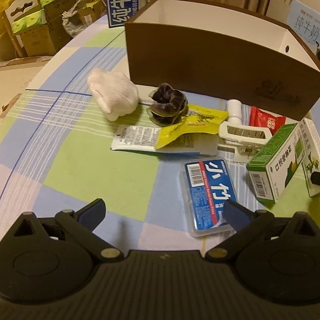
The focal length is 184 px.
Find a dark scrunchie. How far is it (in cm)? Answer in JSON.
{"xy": [168, 103], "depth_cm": 23.9}
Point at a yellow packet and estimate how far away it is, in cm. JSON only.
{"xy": [191, 123], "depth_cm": 21.4}
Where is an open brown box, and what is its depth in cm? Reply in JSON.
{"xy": [218, 74], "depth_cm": 25.4}
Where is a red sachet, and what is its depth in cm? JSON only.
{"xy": [266, 121], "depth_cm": 25.3}
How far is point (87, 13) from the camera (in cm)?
74.7
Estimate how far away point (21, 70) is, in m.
0.81
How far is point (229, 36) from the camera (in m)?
0.19
